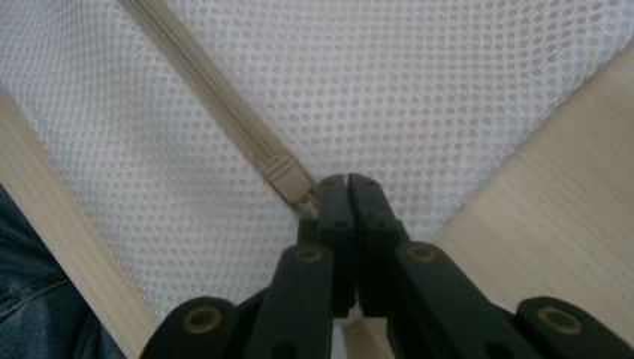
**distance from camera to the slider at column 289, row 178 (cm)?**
Close to 9.6 cm.

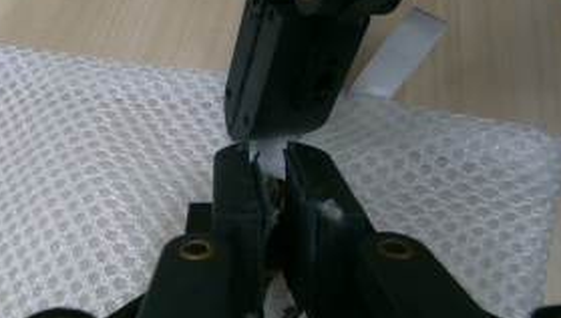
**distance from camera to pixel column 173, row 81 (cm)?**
Close to 12.9 cm.

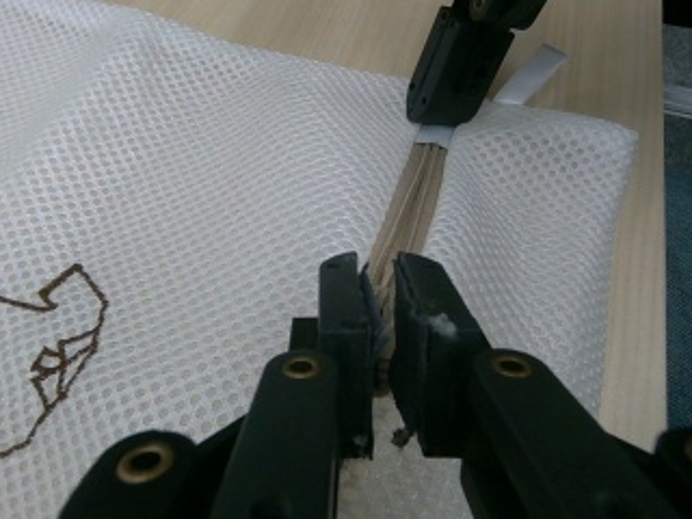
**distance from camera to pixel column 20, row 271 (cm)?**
Close to 15.4 cm.

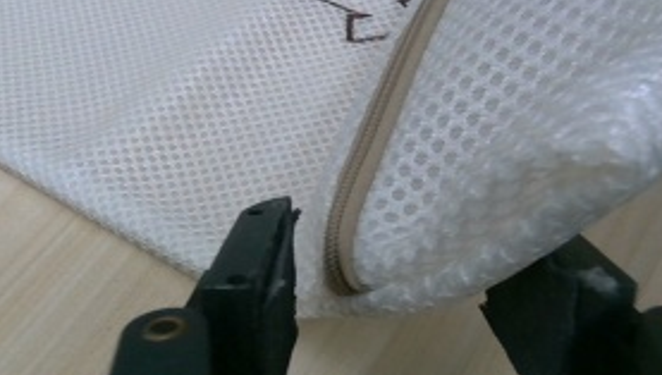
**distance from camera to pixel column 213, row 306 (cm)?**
Close to 7.2 cm.

